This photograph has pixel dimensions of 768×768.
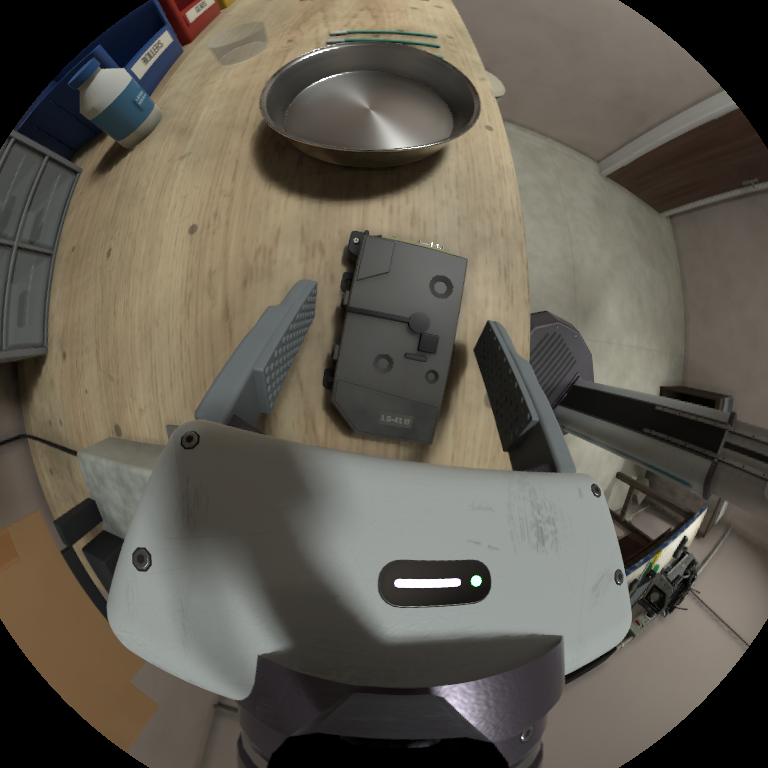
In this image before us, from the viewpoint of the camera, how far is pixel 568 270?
3.534 feet

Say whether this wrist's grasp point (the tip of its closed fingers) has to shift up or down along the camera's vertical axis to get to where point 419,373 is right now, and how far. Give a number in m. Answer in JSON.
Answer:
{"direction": "down", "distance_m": 0.032}

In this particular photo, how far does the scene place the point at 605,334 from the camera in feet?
3.75

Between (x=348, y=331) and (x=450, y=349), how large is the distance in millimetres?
55

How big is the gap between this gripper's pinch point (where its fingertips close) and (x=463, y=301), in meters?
0.05

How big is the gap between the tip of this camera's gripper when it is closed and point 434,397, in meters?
0.05

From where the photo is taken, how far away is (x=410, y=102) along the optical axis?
12.7cm

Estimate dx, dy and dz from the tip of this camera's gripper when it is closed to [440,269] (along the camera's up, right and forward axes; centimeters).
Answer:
(2.5, 2.1, -0.5)

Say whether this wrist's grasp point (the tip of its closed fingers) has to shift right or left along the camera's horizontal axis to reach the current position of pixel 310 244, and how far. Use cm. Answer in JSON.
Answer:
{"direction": "left", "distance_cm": 5.6}

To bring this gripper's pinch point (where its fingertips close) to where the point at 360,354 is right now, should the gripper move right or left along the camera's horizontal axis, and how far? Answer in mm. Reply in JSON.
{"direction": "left", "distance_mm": 21}

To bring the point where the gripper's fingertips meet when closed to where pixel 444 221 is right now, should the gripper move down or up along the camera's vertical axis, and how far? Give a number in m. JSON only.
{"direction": "up", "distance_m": 0.071}

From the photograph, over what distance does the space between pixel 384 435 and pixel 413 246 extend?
104mm

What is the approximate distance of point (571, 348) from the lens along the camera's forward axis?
34.09 inches

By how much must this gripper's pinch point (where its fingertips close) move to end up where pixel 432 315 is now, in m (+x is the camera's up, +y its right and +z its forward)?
(-0.001, 0.016, -0.002)

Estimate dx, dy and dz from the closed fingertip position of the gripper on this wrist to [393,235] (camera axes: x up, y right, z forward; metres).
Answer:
(0.057, -0.003, 0.014)

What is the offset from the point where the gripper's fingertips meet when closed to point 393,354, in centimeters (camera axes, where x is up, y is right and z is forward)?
(-2.2, -0.4, -0.1)

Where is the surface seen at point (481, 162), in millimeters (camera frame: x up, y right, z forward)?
(171, 75, 150)

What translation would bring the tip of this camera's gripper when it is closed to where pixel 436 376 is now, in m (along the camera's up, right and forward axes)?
(-0.033, 0.019, 0.004)

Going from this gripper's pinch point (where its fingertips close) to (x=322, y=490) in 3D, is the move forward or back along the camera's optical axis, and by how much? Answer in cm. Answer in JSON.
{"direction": "back", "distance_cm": 9.9}

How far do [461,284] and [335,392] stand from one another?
0.295 feet
